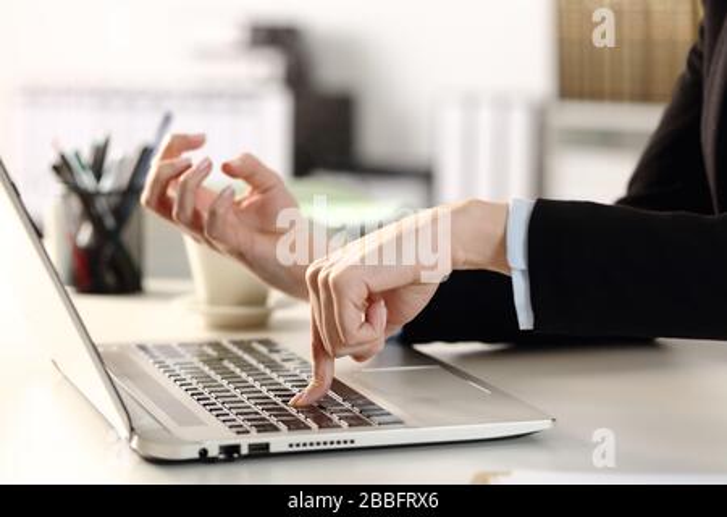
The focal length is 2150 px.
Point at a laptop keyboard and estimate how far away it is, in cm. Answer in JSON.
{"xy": [260, 388], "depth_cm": 142.2}
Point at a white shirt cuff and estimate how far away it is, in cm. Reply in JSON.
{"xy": [521, 259], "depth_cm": 141.6}
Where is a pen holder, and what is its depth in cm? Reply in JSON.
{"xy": [97, 241], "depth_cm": 195.6}
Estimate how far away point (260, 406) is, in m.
1.36
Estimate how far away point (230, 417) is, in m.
1.33
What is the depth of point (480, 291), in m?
1.70
